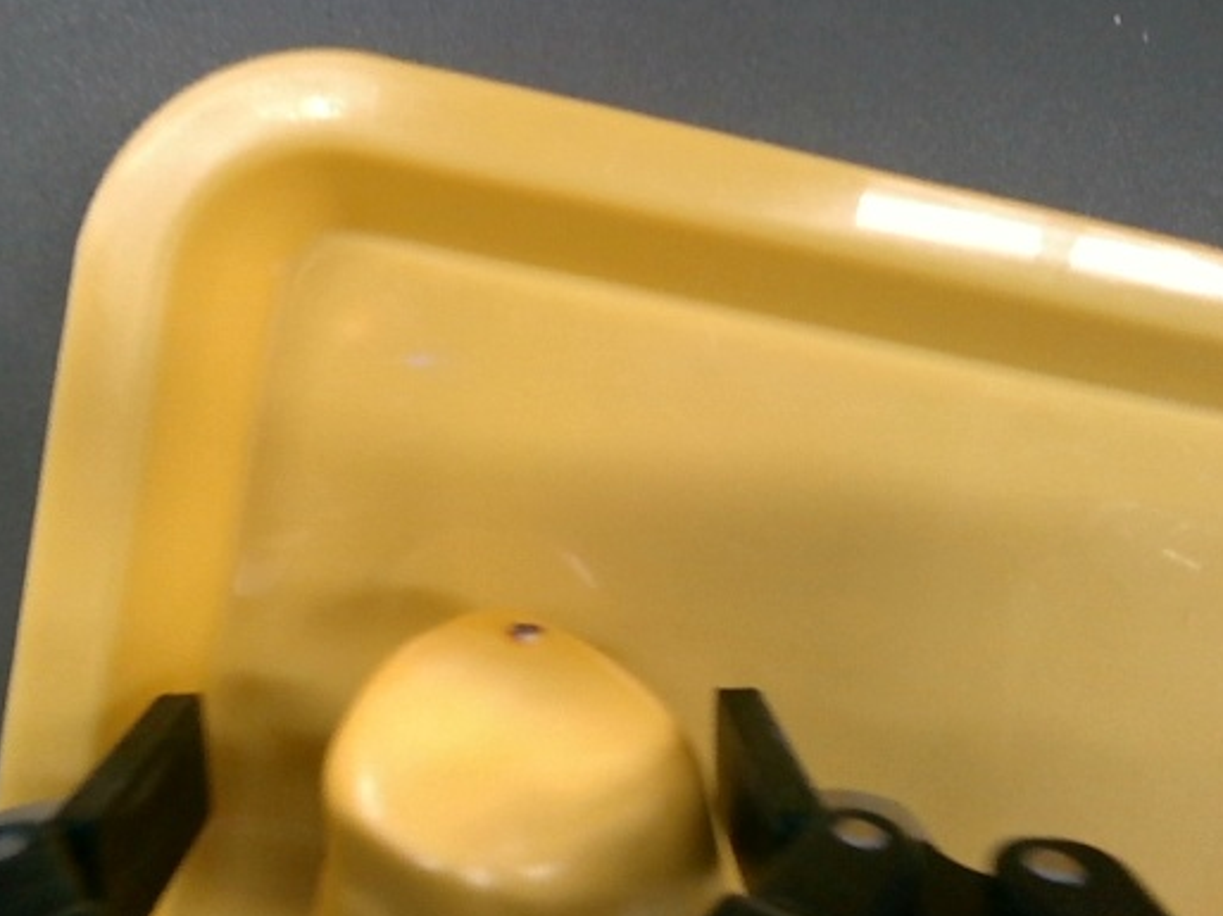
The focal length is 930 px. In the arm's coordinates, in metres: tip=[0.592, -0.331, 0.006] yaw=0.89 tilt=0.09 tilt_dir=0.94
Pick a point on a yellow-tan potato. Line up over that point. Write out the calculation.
Yellow-tan potato: pixel (515, 781)
Where the gripper would land: (463, 756)
Offset right in the image ≈ 0.007 m
Offset up in the image ≈ 0.011 m, ignoring height (the point only appears below the landing spot because of the viewpoint)
Image right, in the arm's axes = (cos(yaw), sin(yaw)) = (cos(0.89), sin(0.89)) = (0.629, 0.777)
Image up, in the arm's axes = (-sin(yaw), cos(yaw)) = (-0.777, 0.629)
Move = offset right · image right + offset up · image up = 0.007 · (0.629, 0.777) + 0.011 · (-0.777, 0.629) = (-0.004, 0.012) m
Goal = tip + move = (0.592, -0.331) + (-0.004, 0.012) = (0.588, -0.319) m
Length of the move = √((-0.004)² + 0.012²) = 0.013 m
Lined up before the move (within 0.02 m)? 0.013 < 0.02, so yes
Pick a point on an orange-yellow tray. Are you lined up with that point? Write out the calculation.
Orange-yellow tray: pixel (184, 424)
Where the gripper would land: (463, 756)
Offset right in the image ≈ -0.045 m
Offset up in the image ≈ 0.062 m
Image right, in the arm's axes = (cos(yaw), sin(yaw)) = (cos(0.89), sin(0.89)) = (0.629, 0.777)
Image up, in the arm's axes = (-sin(yaw), cos(yaw)) = (-0.777, 0.629)
Move = offset right · image right + offset up · image up = -0.045 · (0.629, 0.777) + 0.062 · (-0.777, 0.629) = (-0.076, 0.004) m
Goal = tip + move = (0.592, -0.331) + (-0.076, 0.004) = (0.516, -0.327) m
Length of the move = √((-0.076)² + 0.004²) = 0.076 m
Lined up (within 0.02 m)? 0.076 ≥ 0.02, so no
